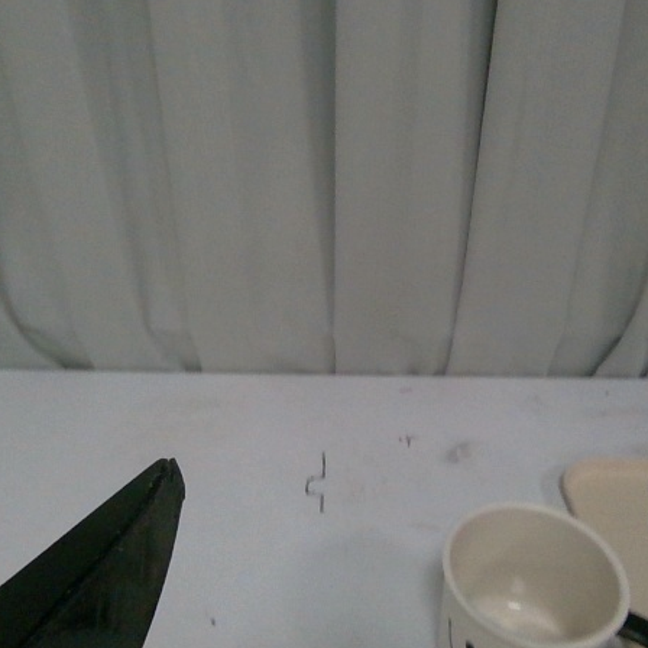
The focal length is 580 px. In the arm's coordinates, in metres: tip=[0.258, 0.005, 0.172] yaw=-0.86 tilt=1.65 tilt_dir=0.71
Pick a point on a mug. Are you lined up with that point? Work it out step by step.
Mug: pixel (534, 602)
Where the gripper would land, going straight down: below the picture
Gap right in the picture ≈ 0.115 m
Gap up in the picture ≈ 0.178 m
Picture right, in the arm's axes = (cos(yaw), sin(yaw)) = (cos(-0.86), sin(-0.86)) = (0.652, -0.758)
Picture up, in the arm's axes = (-sin(yaw), cos(yaw)) = (0.758, 0.652)
Move = gap right × picture right + gap up × picture up = 0.115 × (0.652, -0.758) + 0.178 × (0.758, 0.652) = (0.210, 0.029) m
New position = tip + move = (0.258, 0.005) + (0.210, 0.029) = (0.468, 0.034) m
Distance to move = √(0.210² + 0.029²) = 0.212 m
Lined up (within 0.02 m)? 0.212 ≥ 0.02, so no
